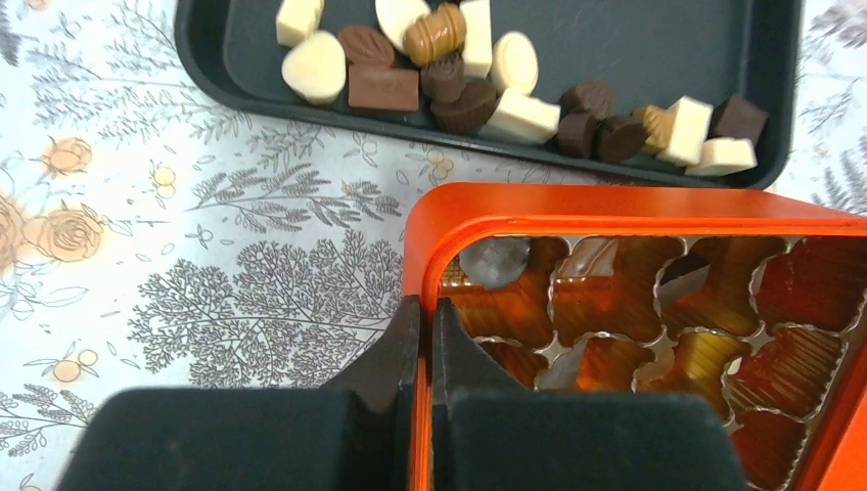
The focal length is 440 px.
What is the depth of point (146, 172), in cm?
22.2
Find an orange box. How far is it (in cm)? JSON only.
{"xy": [461, 214], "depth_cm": 13.6}
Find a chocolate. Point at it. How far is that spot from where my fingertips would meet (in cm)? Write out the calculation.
Where the fingertips would meet: pixel (429, 305), depth ≈ 14.9 cm
Chocolate: pixel (461, 115), depth ≈ 22.8 cm
Forward = object depth - fingertip depth = 22.8 - 14.9 = 7.9 cm
Right of the fingertips ≈ 1.6 cm
Down from the fingertips ≈ -8.9 cm
Straight-line distance = √(forward² + right² + down²) = √(7.9² + 1.6² + (-8.9)²) = 12.0 cm
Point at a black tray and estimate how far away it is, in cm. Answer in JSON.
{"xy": [705, 50], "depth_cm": 27.9}
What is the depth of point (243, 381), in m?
0.227
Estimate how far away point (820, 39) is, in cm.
29.5
